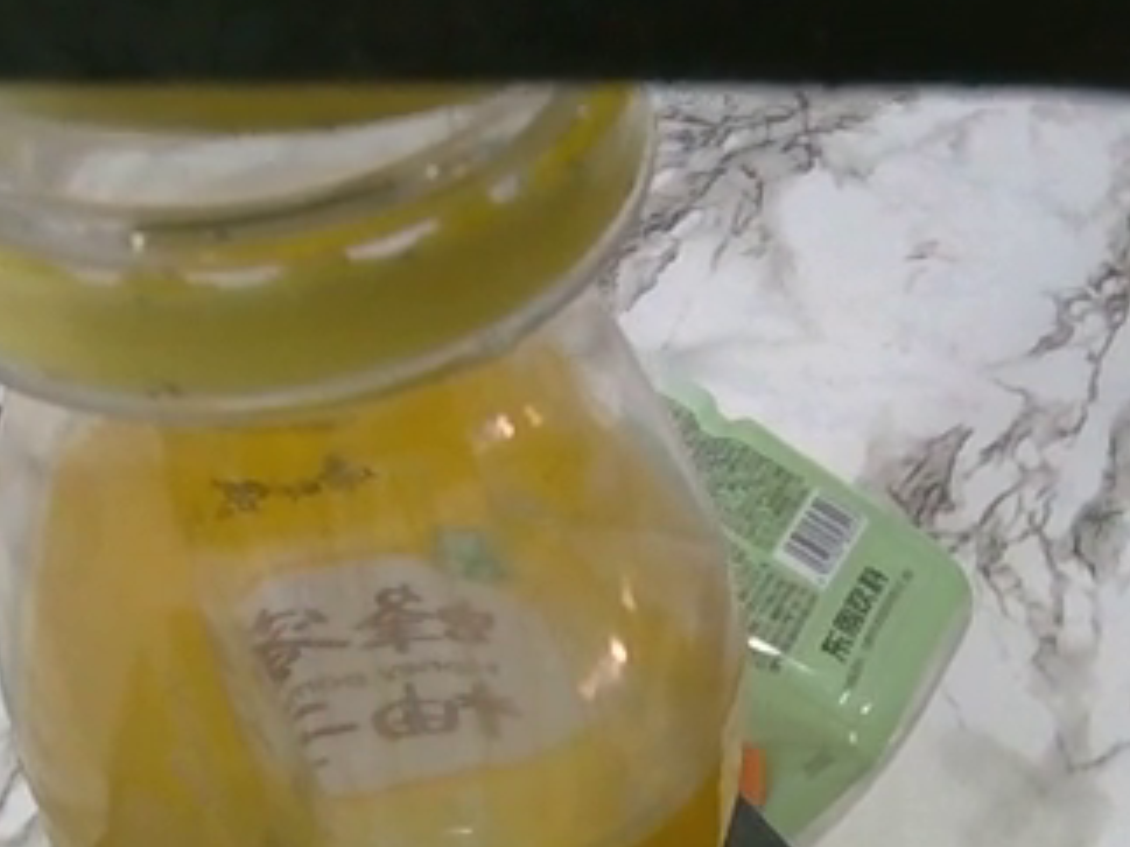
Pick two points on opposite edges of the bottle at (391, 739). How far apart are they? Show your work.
True span ≈ 4.3 cm
Endpoints: (41, 801), (737, 679)
Span in the image = √((737 - 41)² + (801 - 679)²) = 707 px
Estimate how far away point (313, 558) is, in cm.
7.1
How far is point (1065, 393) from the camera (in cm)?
44.6
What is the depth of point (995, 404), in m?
0.438
